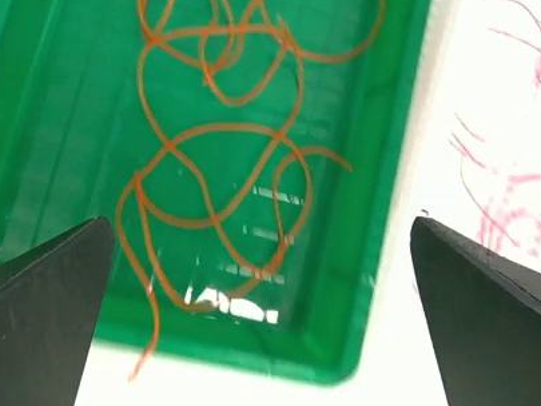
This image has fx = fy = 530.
point <533, 319> depth estimate	8 centimeters
distance camera to point <136, 322>	29 centimeters
depth reading for point <343, 218>	35 centimeters
camera-to-point <480, 182> distance	38 centimeters
point <400, 297> depth estimate	37 centimeters
distance point <488, 207> to point <343, 218>	12 centimeters
estimated 3D distance, point <533, 319> to point <494, 233>	32 centimeters
